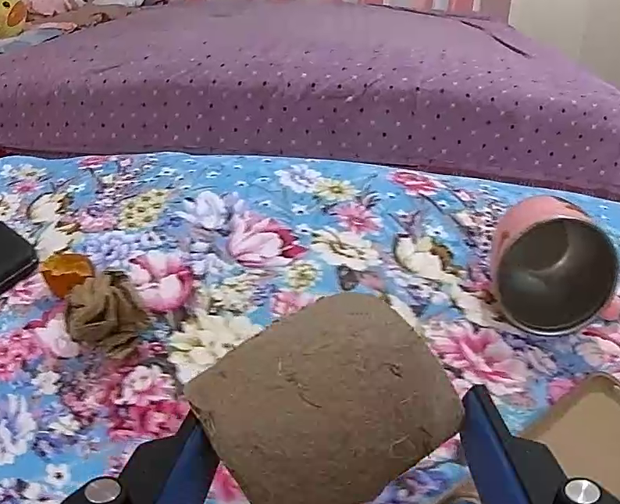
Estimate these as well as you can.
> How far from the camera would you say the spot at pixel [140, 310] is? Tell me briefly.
The camera is 24.4 centimeters from the spot at pixel [140, 310].
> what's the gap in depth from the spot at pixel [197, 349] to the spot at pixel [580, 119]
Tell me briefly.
Approximately 60.1 centimeters.
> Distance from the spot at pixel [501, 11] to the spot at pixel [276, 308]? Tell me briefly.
237.5 centimeters
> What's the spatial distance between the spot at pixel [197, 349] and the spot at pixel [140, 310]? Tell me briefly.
I get 3.8 centimeters.
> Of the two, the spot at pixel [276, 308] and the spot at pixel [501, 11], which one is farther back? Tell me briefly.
The spot at pixel [501, 11] is deeper.
